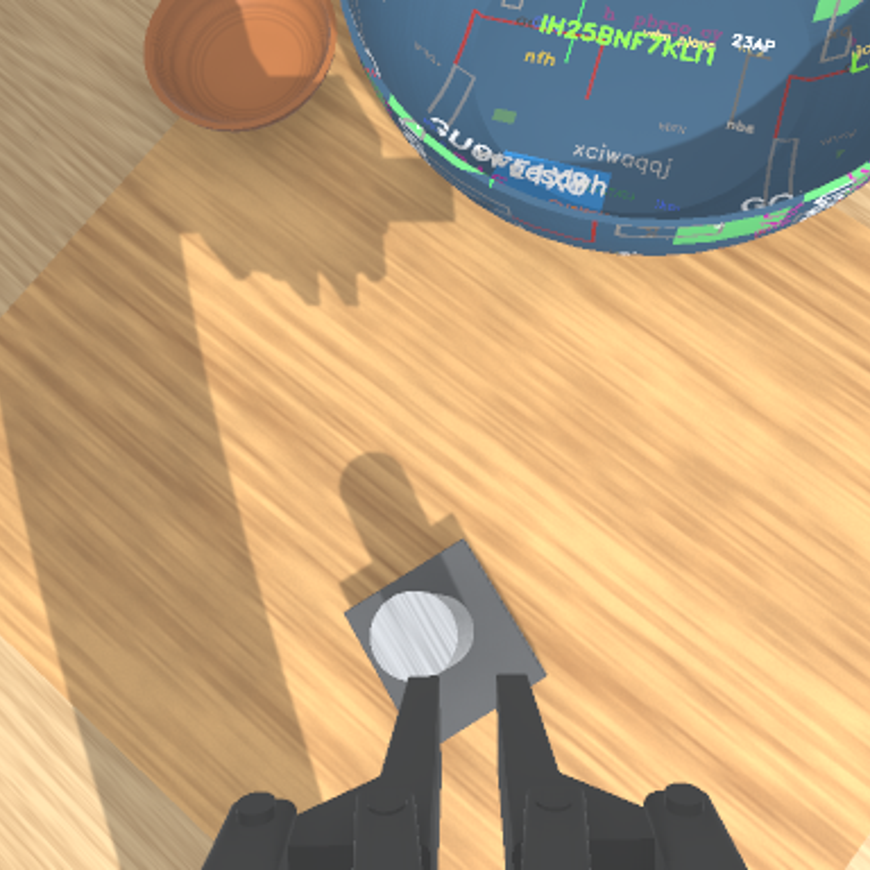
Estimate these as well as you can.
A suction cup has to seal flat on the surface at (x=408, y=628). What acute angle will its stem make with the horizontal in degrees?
90°

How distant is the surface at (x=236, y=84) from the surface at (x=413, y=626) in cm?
27.7cm

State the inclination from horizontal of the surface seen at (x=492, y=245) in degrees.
0°

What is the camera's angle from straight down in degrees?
14°

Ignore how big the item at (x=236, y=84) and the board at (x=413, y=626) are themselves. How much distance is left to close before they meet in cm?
20.2cm

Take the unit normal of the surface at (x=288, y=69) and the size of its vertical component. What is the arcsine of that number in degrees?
89°

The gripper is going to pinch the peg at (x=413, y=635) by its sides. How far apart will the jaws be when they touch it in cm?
2.7cm

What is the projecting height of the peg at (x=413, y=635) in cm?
6.3cm

